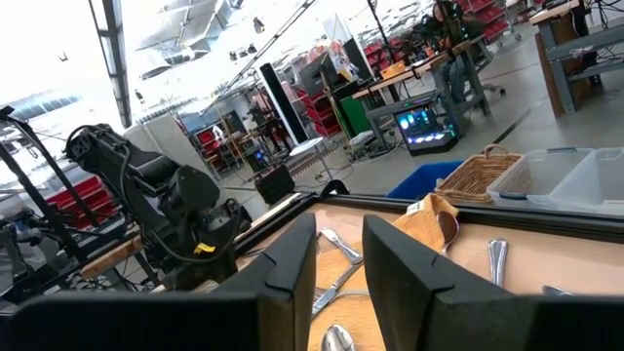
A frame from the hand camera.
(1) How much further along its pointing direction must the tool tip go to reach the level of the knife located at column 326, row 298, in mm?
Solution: approx. 243 mm
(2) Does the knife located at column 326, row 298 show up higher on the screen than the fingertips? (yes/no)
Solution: no
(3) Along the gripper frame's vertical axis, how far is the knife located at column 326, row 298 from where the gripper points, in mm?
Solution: down 250 mm
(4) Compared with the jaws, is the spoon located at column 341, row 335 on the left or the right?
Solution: right
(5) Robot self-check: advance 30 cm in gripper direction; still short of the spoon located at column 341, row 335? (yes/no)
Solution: no
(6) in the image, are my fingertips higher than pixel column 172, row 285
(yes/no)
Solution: yes
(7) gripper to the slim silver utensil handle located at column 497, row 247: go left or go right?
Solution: right
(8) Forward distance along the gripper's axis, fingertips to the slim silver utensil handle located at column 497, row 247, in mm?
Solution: approx. 221 mm
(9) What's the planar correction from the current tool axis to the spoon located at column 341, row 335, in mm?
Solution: right 23 mm, then down 226 mm
